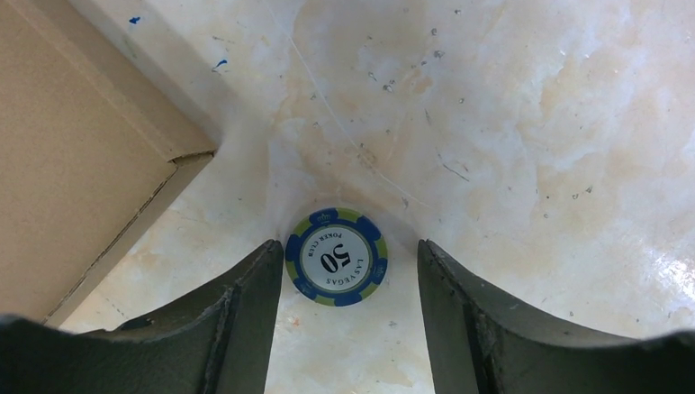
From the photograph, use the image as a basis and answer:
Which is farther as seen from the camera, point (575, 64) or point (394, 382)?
point (394, 382)

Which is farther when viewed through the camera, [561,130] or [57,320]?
[57,320]

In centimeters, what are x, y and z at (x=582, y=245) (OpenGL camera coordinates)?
(9.1, -1.9, -14.9)

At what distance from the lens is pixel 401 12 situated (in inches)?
5.31

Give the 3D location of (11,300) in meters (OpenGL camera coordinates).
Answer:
(-0.141, -0.044, -0.162)

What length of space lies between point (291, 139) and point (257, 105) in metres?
0.017

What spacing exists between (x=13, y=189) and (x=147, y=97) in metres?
0.077

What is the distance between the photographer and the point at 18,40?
14.1 cm

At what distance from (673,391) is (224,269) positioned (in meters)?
0.146

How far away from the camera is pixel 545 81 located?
0.451 feet

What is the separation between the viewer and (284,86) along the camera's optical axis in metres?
0.142

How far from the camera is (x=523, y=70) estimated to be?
0.137 metres

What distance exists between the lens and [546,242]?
0.490 ft

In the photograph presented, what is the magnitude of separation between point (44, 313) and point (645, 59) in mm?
253

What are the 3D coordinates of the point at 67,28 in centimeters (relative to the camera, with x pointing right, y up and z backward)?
(-8.4, 5.1, -11.7)

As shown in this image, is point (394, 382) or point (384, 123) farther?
point (394, 382)

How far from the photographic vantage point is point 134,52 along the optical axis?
0.142m

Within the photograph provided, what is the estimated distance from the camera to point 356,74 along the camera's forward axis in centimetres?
14.0

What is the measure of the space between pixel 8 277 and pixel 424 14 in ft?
0.639

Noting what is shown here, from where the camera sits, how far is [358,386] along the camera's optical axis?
0.166 meters

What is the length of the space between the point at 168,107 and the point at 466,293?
11.5 cm
